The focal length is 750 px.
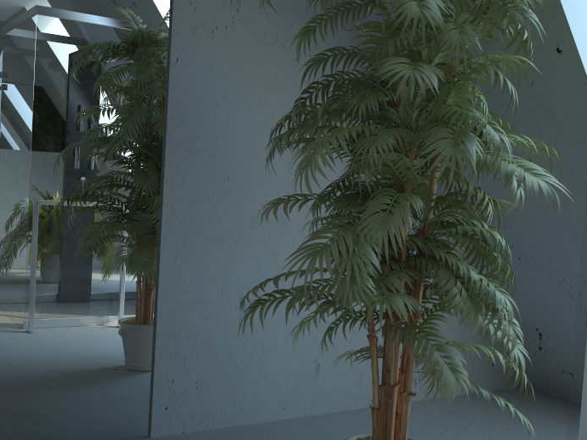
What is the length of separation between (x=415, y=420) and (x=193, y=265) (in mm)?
1310

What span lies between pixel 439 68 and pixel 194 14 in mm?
1240

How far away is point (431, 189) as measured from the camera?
232cm

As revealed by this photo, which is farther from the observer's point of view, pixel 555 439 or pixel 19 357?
pixel 555 439

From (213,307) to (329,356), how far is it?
67 cm

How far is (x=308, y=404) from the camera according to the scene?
350cm

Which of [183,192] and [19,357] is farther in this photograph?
[183,192]

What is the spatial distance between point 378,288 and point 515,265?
1741 millimetres

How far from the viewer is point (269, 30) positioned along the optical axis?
3.24 m

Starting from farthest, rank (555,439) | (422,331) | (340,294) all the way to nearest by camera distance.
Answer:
1. (555,439)
2. (422,331)
3. (340,294)

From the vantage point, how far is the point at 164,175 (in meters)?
3.04

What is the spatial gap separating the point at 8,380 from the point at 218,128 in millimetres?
1271

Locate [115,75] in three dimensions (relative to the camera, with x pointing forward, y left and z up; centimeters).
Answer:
(292, 69, 56)

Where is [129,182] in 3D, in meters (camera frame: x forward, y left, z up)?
(2.98, 0.65, 0.15)

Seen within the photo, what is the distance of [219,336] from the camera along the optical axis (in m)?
3.23

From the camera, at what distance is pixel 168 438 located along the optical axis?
310 cm

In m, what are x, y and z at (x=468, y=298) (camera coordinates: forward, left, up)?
(2.14, -0.50, -0.22)

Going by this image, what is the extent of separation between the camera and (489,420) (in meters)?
3.61

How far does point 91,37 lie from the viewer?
2855 mm

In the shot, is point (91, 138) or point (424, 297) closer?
point (424, 297)

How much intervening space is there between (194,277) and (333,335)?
784 mm

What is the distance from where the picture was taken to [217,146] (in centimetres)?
315

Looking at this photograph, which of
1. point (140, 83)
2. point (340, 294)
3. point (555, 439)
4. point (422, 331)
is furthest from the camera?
point (555, 439)
